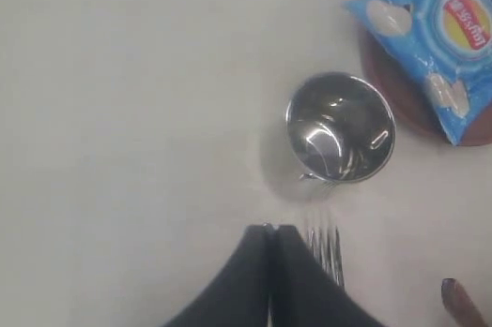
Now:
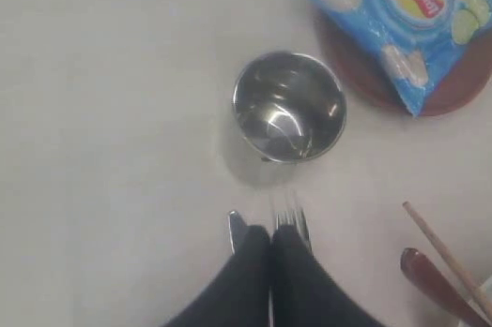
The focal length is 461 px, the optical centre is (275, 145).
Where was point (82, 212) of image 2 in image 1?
[123, 214]
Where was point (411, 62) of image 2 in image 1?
[455, 92]
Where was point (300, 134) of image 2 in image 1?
[340, 155]
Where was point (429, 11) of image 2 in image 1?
[476, 43]
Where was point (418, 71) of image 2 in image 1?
[460, 101]
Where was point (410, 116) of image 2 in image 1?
[450, 146]
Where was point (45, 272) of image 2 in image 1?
[84, 270]
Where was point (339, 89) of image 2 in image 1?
[390, 116]
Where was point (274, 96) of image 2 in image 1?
[321, 115]
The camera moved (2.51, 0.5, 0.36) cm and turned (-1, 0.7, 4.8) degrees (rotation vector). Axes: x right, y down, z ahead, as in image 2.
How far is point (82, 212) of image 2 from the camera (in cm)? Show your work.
In image 1: (123, 214)
Lens distortion: small
Corrected for the turn = (123, 214) rotated by (1, -0.7, -4.8) degrees = (123, 219)
Parallax in x = 123 - 82 = 41 px
Pixels from centre = 123 - 275 = -152 px
Depth = (focal length * move right - pixels from centre * move ahead) / parallax = (461 * 2.51 - (-152) * 0.36) / 41 = (1157.11 - (-54.72)) / 41 = 1211.83 / 41 = 29.6 cm
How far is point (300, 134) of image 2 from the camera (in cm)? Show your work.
In image 1: (340, 155)
Lens distortion: small
Corrected for the turn = (340, 155) rotated by (1, -0.7, -4.8) degrees = (335, 142)
Parallax in x = 335 - 300 = 35 px
Pixels from centre = 335 - 275 = 60 px
Depth = (focal length * move right - pixels from centre * move ahead) / parallax = (461 * 2.51 - 60 * 0.36) / 35 = (1157.11 - 21.6) / 35 = 1135.51 / 35 = 32.4 cm
